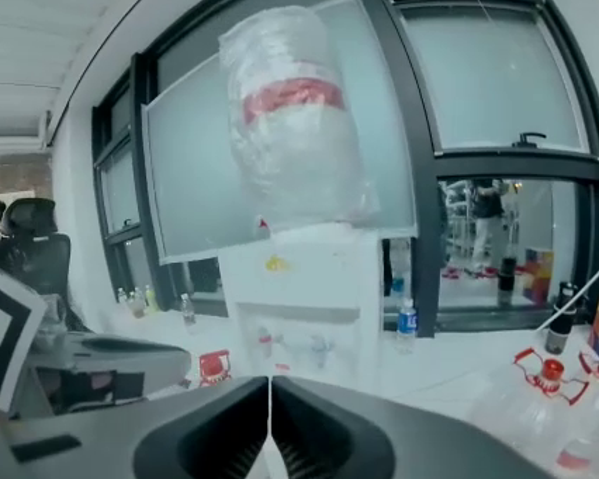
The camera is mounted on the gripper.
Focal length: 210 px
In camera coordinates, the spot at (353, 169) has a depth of 39.8 centimeters.
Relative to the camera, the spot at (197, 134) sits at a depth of 115.1 centimeters.
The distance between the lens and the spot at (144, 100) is 128.7 centimeters.
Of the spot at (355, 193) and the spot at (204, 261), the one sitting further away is the spot at (204, 261).
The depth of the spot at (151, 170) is 131.6 centimeters.
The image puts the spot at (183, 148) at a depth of 119.7 centimeters.
